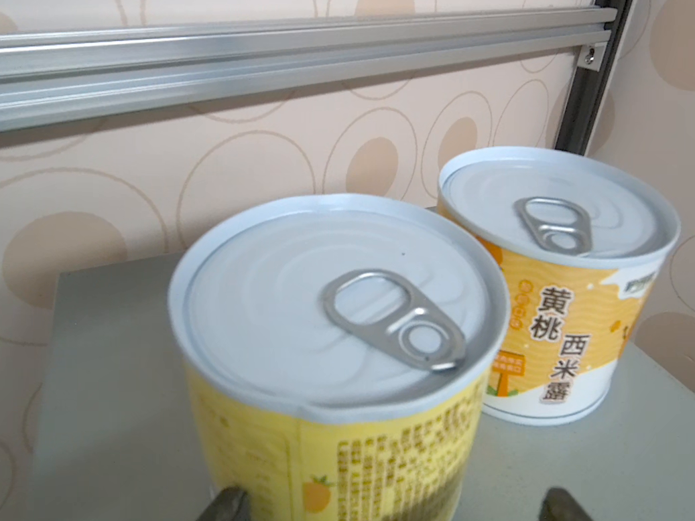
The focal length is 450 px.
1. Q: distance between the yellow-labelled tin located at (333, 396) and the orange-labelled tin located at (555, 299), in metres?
0.074 m
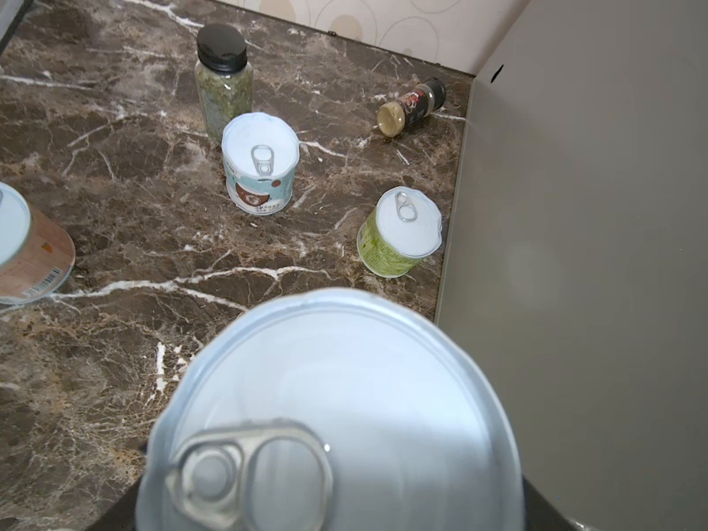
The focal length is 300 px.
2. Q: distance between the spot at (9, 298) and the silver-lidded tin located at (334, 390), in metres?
0.310 m
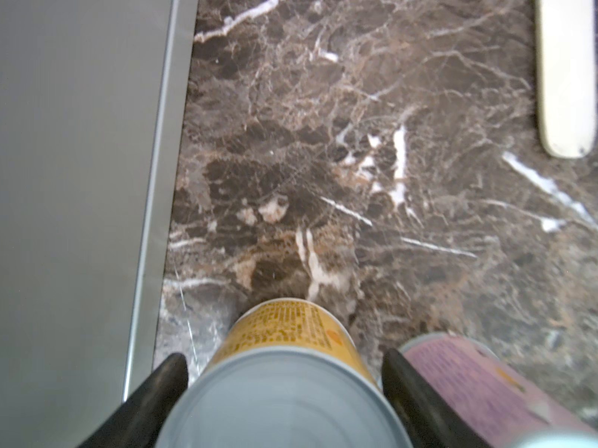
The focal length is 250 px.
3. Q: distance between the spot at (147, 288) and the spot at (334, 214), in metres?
0.104 m
